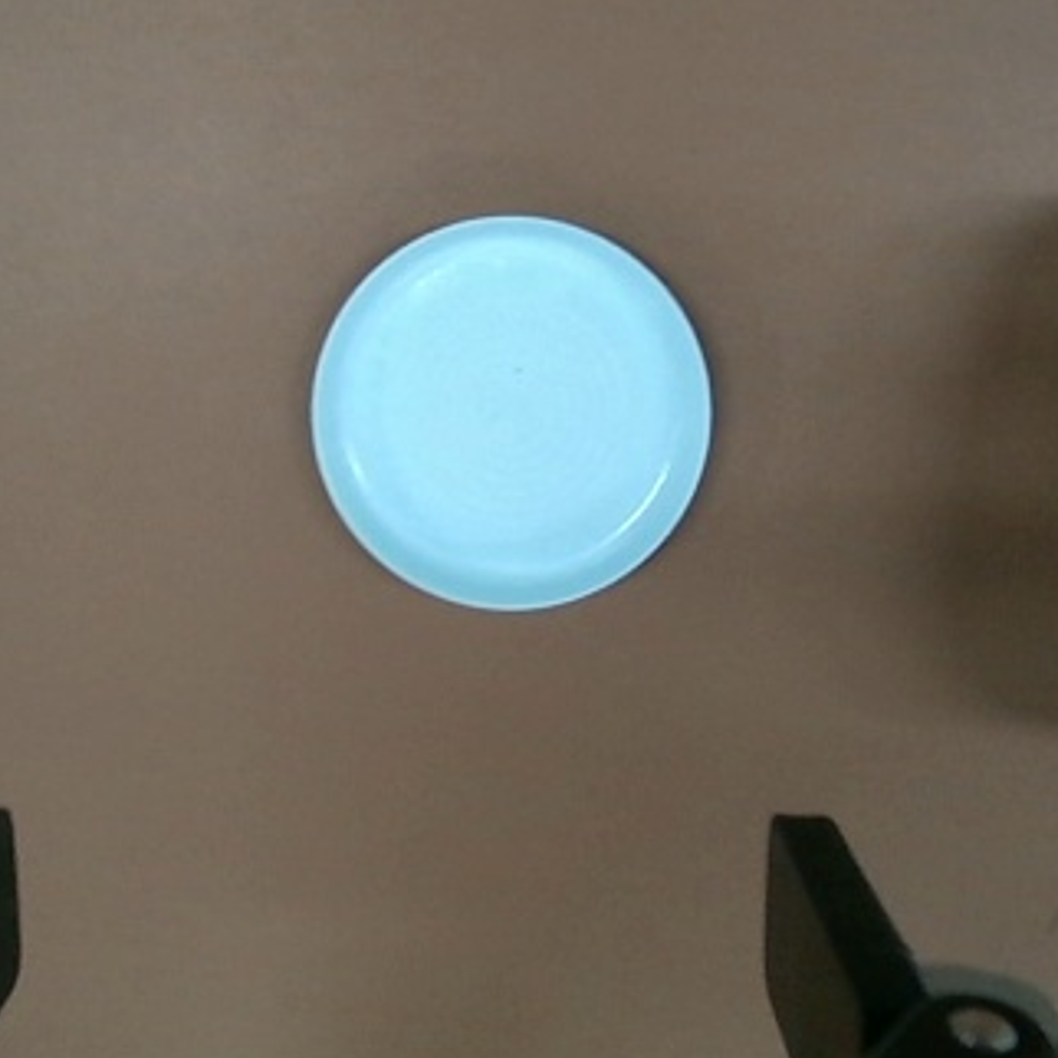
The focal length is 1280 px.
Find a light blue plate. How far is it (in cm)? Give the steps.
Pixel: (514, 376)
Endpoints: (313, 414), (708, 414)
Span in pixels = 708 - 313 = 395 px
Real span ~ 18.5 cm
Depth = focal length * real span / span in pixels = 1280 * 18.5 / 395 = 59.9 cm
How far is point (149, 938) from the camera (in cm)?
65.8
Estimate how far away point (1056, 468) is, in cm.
60.3
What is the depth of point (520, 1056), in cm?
65.5
